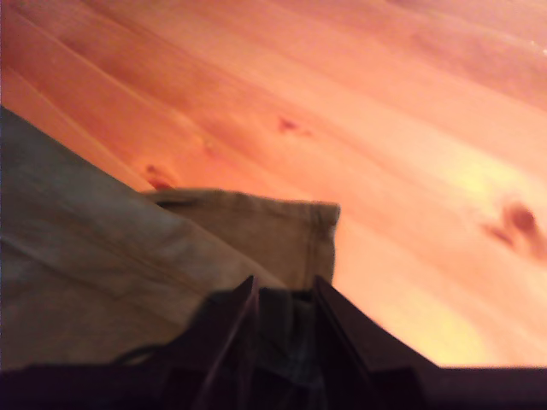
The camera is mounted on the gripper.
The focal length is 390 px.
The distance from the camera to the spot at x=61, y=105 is 31.4 centimeters.
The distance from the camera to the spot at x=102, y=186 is 25.2 centimeters.
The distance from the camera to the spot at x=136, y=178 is 26.2 centimeters.
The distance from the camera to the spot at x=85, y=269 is 22.8 centimeters.
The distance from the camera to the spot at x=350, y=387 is 8.7 centimeters.
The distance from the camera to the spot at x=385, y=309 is 19.4 centimeters.
